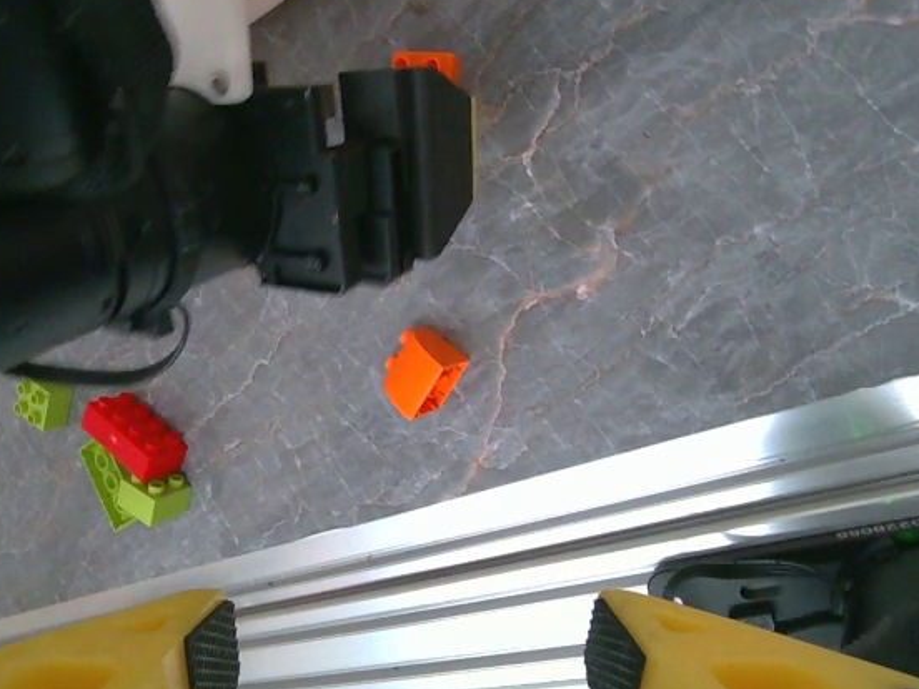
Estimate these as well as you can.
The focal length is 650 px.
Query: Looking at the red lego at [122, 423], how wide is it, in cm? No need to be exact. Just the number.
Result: 4
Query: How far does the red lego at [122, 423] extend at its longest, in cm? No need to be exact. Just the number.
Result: 7
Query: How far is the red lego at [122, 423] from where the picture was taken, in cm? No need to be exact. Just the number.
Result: 41
